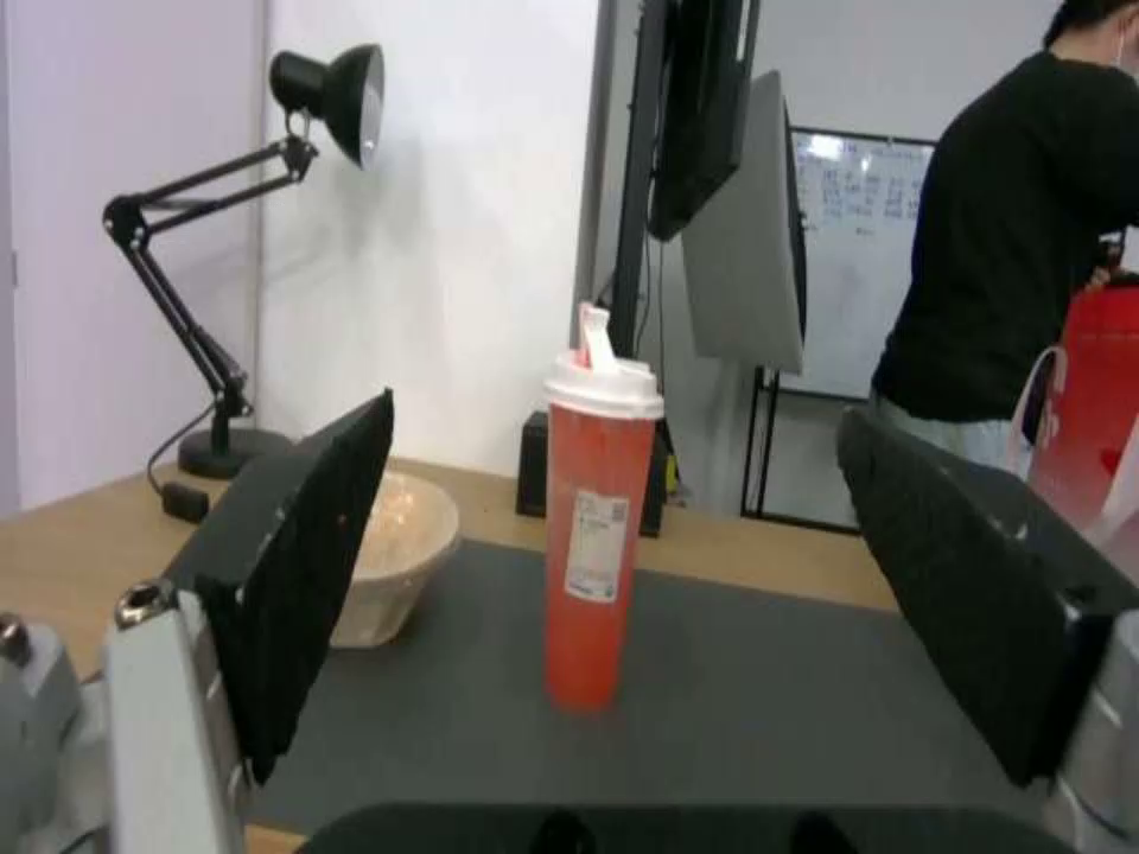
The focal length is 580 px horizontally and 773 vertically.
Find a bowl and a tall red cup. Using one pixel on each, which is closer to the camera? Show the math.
Bowl: at (413, 523), depth ≈ 56.4 cm
Tall red cup: at (603, 413), depth ≈ 37.9 cm
Compare the depths: 37.9 < 56.4
Closer to the camera: tall red cup
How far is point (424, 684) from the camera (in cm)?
43.0
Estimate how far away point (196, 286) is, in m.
0.94
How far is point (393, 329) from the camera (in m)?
0.96
